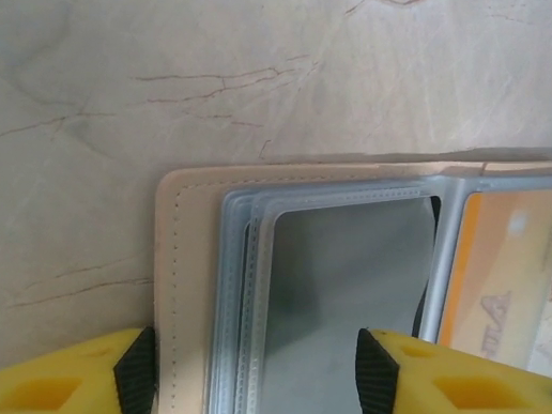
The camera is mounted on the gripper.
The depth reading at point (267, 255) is 3.9 inches.
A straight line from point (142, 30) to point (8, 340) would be 2.5 inches long.
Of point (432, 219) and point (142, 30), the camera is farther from point (432, 219).
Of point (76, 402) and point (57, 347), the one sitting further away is point (57, 347).
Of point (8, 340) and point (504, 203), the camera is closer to point (8, 340).
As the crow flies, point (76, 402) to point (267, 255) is 2.0 inches.
